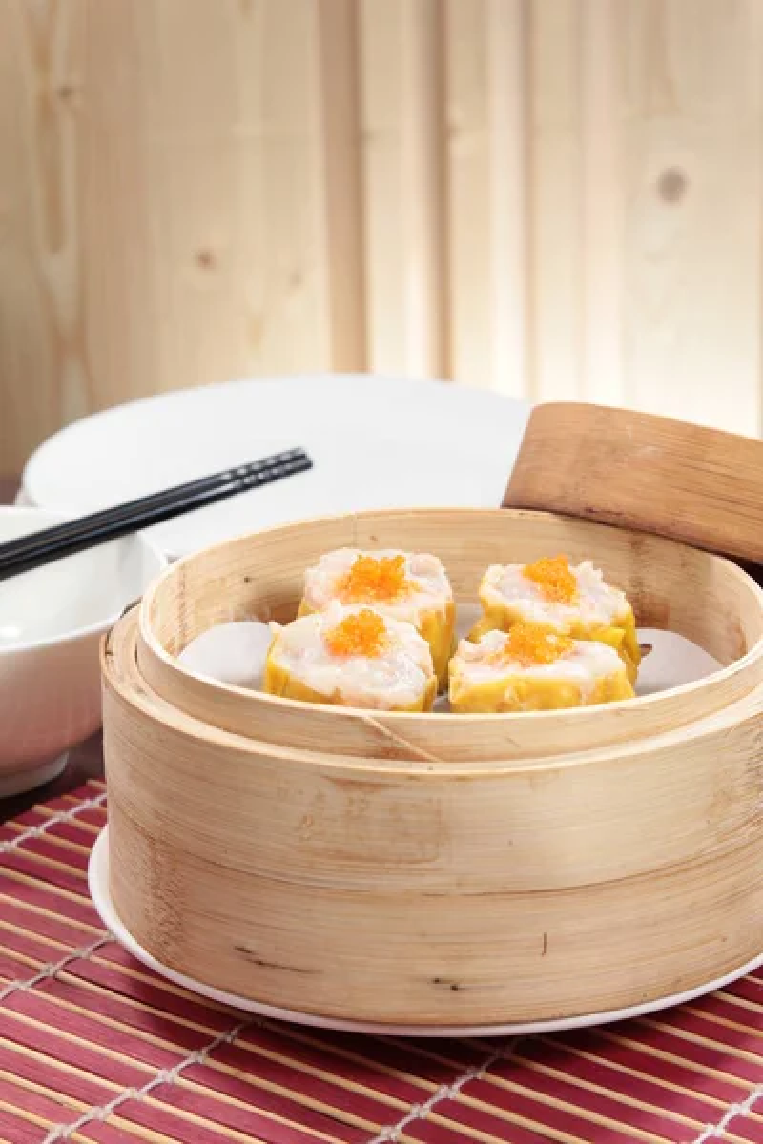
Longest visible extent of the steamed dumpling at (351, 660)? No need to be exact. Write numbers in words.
Forty-two millimetres.
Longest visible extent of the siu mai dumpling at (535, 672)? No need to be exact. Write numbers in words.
Forty-five millimetres.
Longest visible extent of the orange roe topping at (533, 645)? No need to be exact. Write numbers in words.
Twenty-one millimetres.
